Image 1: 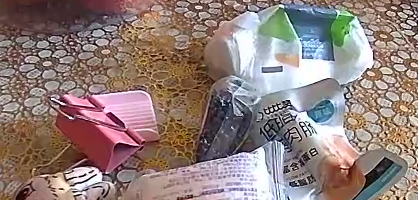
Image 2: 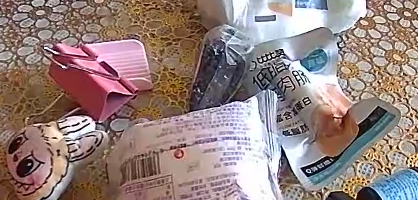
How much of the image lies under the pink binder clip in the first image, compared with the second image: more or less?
less

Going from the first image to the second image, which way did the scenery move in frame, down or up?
up

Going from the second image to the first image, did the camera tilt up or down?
up

